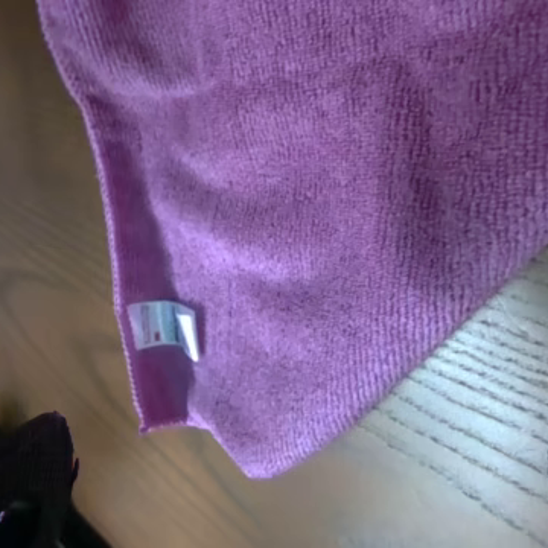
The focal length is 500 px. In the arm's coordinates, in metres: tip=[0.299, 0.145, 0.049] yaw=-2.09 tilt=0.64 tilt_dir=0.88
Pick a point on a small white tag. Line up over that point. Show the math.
Small white tag: at (160, 329)
Spot straight below the gripper: (407, 361)
Offset right in the image: about -0.114 m
Offset up in the image: about -0.026 m (measured in the arm's xy plane; from this camera angle, the point appears above the landing spot)
Image right, in the arm's axes = (cos(yaw), sin(yaw)) = (cos(-2.09), sin(-2.09)) = (-0.496, -0.868)
Image up, in the arm's axes = (-sin(yaw), cos(yaw)) = (0.868, -0.496)
Move = offset right * image right + offset up * image up = -0.114 * (-0.496, -0.868) + (-0.026) * (0.868, -0.496) = (0.034, 0.112) m
New position = tip + move = (0.299, 0.145) + (0.034, 0.112) = (0.333, 0.257) m
Length of the move = sqrt(0.034^2 + 0.112^2) = 0.117 m
Lined up already (within 0.02 m)? 0.117 >= 0.02, so no
